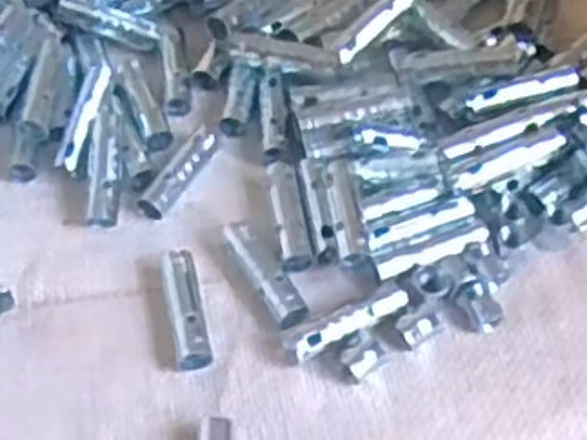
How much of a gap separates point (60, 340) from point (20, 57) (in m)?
0.11

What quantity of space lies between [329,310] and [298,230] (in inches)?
1.13

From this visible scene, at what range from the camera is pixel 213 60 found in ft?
1.24

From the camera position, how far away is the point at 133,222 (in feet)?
1.13

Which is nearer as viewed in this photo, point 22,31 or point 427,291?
point 427,291

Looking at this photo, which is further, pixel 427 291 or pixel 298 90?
pixel 298 90

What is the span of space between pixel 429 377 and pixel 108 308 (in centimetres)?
10.2

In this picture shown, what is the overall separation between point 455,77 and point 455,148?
39 millimetres

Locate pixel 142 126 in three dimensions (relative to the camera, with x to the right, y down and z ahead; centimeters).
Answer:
(-5.3, -3.3, 36.3)

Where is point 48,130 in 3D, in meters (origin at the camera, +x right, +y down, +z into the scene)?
(-0.084, -0.031, 0.354)

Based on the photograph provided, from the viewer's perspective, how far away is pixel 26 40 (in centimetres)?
37.3

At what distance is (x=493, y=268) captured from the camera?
1.064 feet

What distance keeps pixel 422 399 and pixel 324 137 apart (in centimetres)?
9.7

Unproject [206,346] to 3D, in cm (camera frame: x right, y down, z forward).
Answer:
(-2.6, 3.8, 30.9)

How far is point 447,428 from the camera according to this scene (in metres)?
0.30

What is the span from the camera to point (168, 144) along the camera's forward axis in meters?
0.36

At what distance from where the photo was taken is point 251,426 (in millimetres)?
300

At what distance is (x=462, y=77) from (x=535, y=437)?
131mm

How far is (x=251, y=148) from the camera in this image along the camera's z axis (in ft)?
1.19

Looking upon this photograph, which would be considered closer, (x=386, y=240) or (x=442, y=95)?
(x=386, y=240)

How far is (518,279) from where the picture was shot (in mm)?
327
